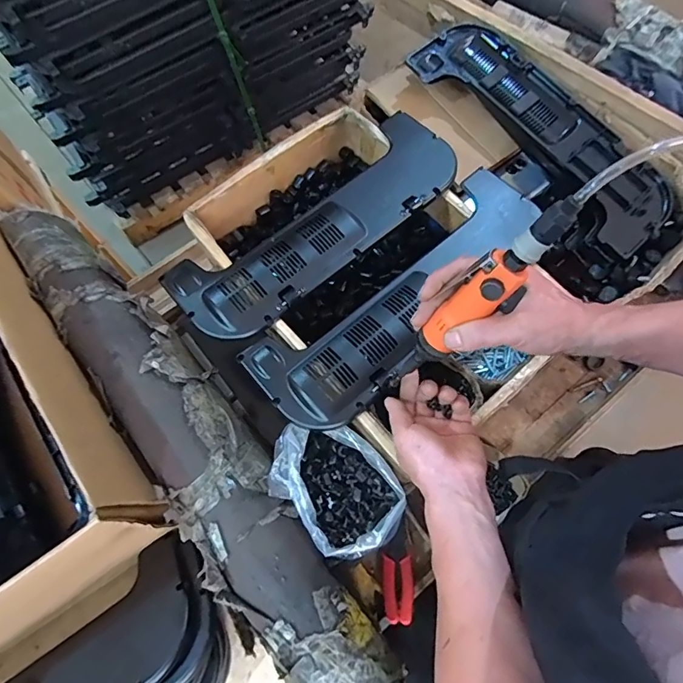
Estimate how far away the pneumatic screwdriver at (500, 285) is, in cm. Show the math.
Edges: (421, 343), (582, 206)
True size across the view ≈ 19.1 cm
Apparent size = √((582 - 421)² + (343 - 206)²) = 211 px
Focal length ≈ 460 px
Distance from the camera = focal length × true size / apparent size = 460 × 19.1 / 211 = 41.6 cm
